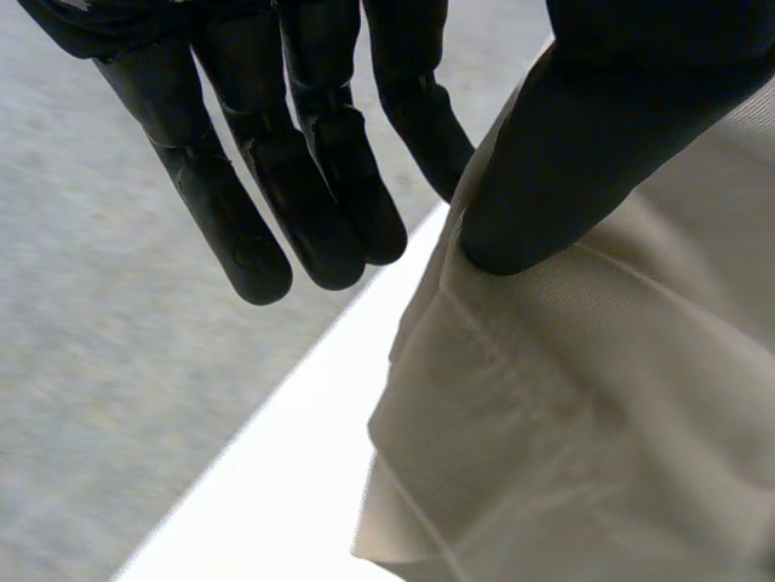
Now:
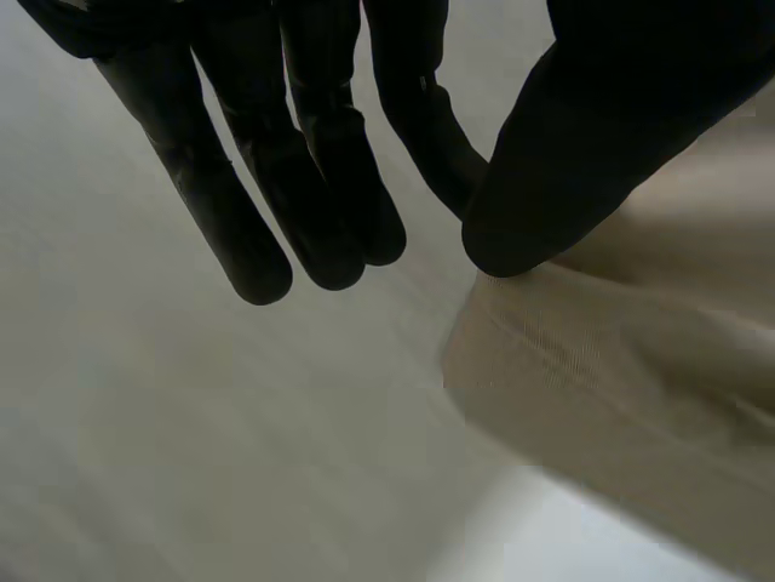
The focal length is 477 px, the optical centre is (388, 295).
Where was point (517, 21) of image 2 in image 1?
out of view
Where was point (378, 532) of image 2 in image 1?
[166, 414]
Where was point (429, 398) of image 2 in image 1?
[219, 289]
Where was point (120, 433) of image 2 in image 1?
out of view
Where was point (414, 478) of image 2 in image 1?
[203, 364]
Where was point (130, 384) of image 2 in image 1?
out of view
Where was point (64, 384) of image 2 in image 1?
out of view
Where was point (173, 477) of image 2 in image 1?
out of view
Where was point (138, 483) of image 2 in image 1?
out of view
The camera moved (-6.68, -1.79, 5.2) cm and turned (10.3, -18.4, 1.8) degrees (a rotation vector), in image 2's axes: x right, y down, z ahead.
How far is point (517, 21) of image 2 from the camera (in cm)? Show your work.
In image 1: out of view, so can't triangulate
Estimated depth ~ 70.0 cm
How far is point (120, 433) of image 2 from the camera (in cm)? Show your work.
In image 1: out of view, so can't triangulate
Estimated depth ~ 54.6 cm
